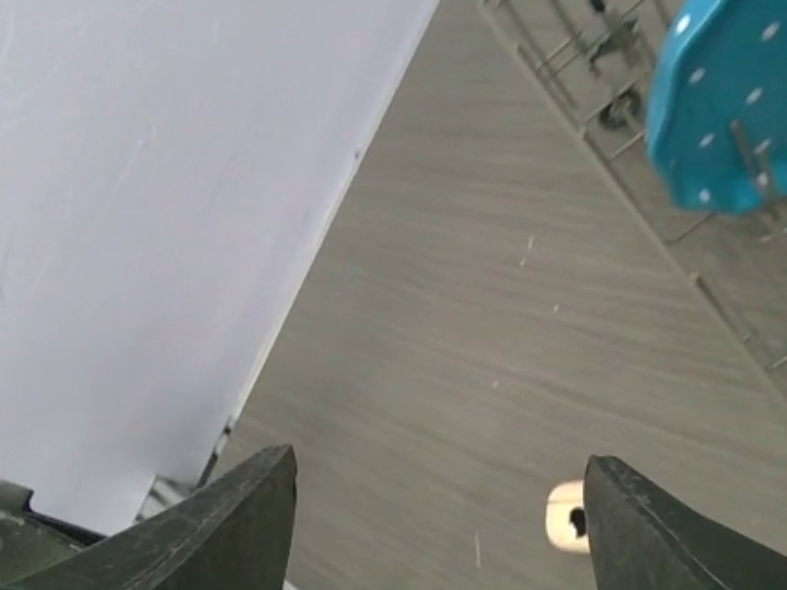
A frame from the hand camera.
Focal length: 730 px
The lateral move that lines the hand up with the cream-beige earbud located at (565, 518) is 7.4cm right.
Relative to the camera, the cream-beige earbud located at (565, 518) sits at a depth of 45.7cm.
